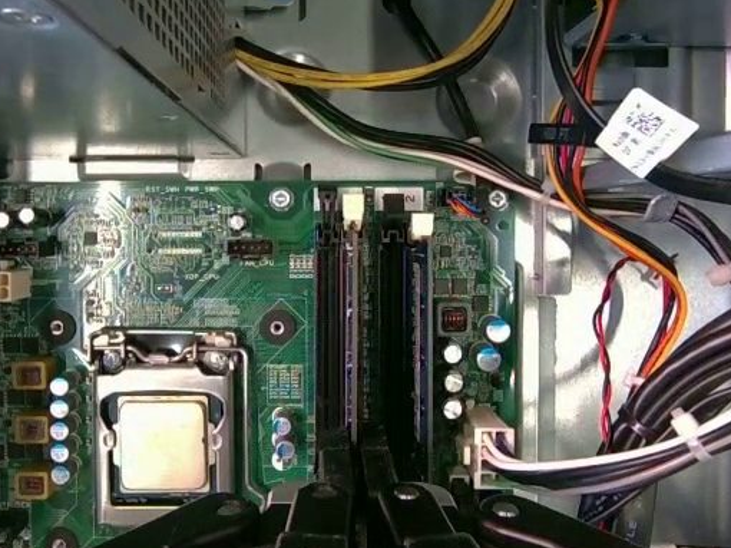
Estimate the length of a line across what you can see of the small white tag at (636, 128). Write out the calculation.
Physical span ≈ 1.3 cm
Edges: (615, 113), (671, 153)
Span in pixels = √((671 − 615)² + (153 − 113)²) = 69 px
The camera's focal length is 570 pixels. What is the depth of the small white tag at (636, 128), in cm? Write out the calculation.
Depth = focal length × physical span ÷ span in pixels = 570 × 1.3 ÷ 69 = 10.7 cm
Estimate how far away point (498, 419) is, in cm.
17.4
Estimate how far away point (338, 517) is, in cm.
9.8
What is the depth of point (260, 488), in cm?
19.0
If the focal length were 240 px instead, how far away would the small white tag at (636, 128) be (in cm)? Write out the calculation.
Depth = focal length × physical span ÷ span in pixels = 240 × 1.3 ÷ 69 = 4.5 cm
